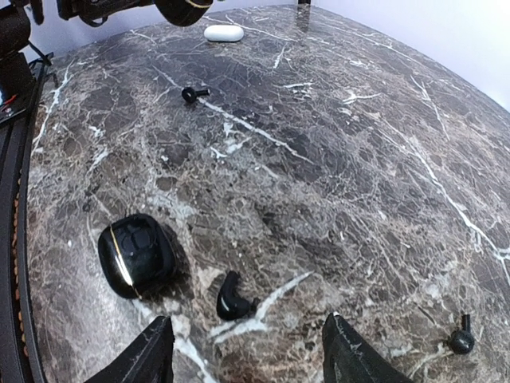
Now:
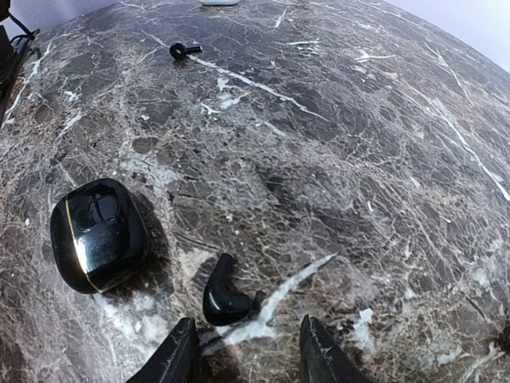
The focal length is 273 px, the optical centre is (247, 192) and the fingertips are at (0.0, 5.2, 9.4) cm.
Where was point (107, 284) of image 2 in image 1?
[144, 293]
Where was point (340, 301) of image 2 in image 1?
[314, 306]
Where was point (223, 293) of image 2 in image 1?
[231, 298]
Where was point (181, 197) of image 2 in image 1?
[198, 228]
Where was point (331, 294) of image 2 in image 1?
[308, 300]
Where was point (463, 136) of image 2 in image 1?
[433, 171]
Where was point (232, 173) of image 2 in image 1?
[236, 209]
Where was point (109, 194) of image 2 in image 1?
[146, 226]
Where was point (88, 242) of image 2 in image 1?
[133, 263]
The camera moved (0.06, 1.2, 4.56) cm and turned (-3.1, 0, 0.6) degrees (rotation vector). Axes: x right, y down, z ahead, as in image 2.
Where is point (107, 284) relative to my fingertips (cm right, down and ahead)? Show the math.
Match in image 1: (144, 293)
Lens distortion: too large to triangulate
Depth by eye ≈ 9.4 cm
Right of the camera ≈ -5.5 cm
Down from the camera ≈ 3.6 cm
Offset = (right, down, depth) - fingertips = (-5.5, 3.6, 9.4) - (0.0, 5.2, 9.4) = (-5.5, -1.6, 0.0) cm
Between the fingers? no
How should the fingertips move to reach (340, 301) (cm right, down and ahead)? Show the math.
Match in image 1: (314, 306)
Lens distortion: large, but it mostly cancels out here
Corrected for the turn = (314, 306) rotated by (3.1, 0, -0.6) degrees = (314, 288)
Disparity in x = 314 - 340 = -26 px
Pixels from centre = 314 - 247 = 67 px
Depth = (focal length · move right - pixels from centre · move ahead) / disparity = (273 · 0.06 - 67 · 4.56) / (-26) = (16.38 - 305.52) / (-26) = -289.14 / (-26) = 11.1 cm
Right of the camera ≈ 4.2 cm
Down from the camera ≈ 4.9 cm
Offset = (right, down, depth) - fingertips = (4.2, 4.9, 11.1) - (0.0, 5.2, 9.4) = (4.2, -0.3, 1.7) cm
Between the fingers? no
